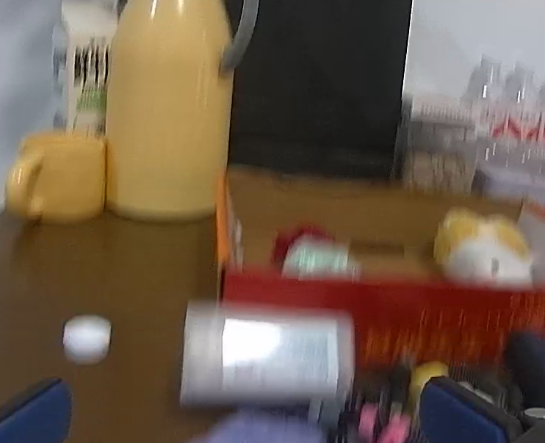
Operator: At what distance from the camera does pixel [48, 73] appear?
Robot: 77.1cm
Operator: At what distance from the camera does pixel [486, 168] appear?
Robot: 75.1cm
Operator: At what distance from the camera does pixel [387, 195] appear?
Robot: 53.0cm
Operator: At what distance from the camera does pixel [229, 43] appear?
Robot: 53.7cm
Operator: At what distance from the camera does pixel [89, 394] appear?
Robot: 28.6cm
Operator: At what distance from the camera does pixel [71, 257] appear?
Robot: 46.3cm
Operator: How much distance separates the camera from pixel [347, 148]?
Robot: 71.0cm
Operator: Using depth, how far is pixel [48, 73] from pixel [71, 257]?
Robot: 43.5cm
